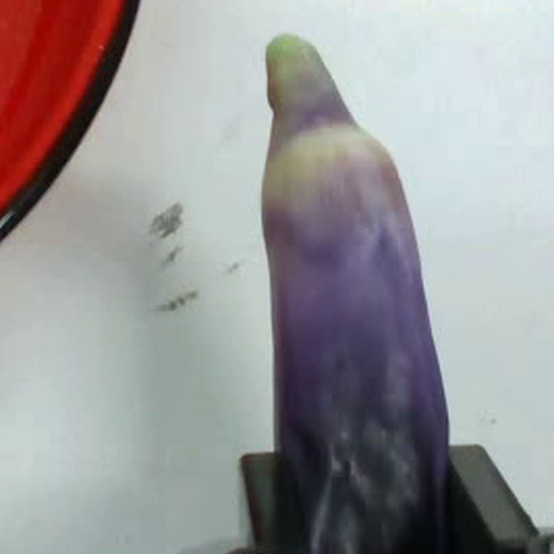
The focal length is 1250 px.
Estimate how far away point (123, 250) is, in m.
0.296
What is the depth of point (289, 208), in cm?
19.7
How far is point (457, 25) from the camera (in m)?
0.321
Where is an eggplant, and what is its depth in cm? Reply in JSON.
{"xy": [351, 399], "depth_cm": 18.6}
